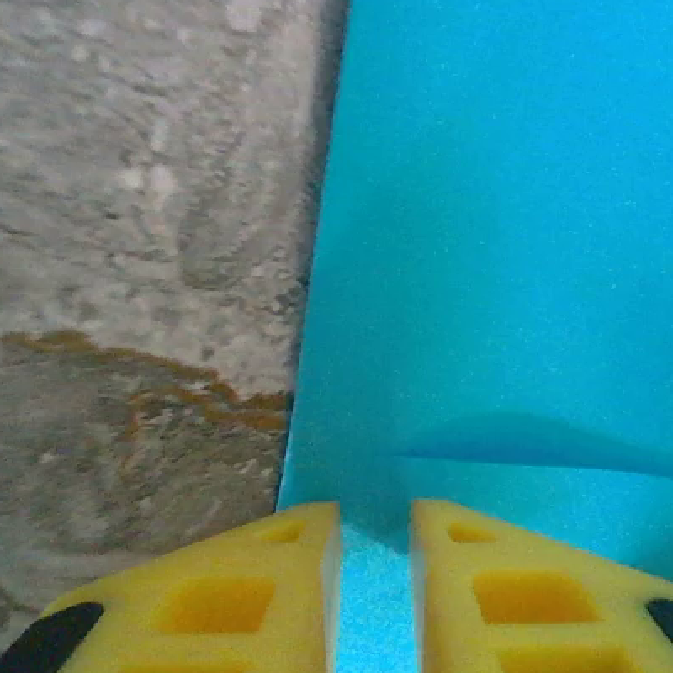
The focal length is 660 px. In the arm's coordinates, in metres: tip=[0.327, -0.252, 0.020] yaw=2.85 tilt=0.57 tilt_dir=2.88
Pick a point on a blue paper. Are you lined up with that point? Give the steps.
Blue paper: at (601, 270)
Going straight down, the gripper lands at: (371, 537)
Error right in the image ≈ 0.032 m
Error up in the image ≈ 0.035 m
Image right, in the arm's axes = (cos(yaw), sin(yaw)) = (cos(2.85), sin(2.85)) = (-0.958, 0.287)
Image up, in the arm's axes = (-sin(yaw), cos(yaw)) = (-0.287, -0.958)
Move = error right * image right + error up * image up = 0.032 * (-0.958, 0.287) + 0.035 * (-0.287, -0.958) = (-0.041, -0.024) m
New position = tip + move = (0.327, -0.252) + (-0.041, -0.024) = (0.286, -0.276) m
Length of the move = sqrt((-0.041)^2 + (-0.024)^2) = 0.048 m
Lined up (within 0.02 m)? 0.048 >= 0.02, so no
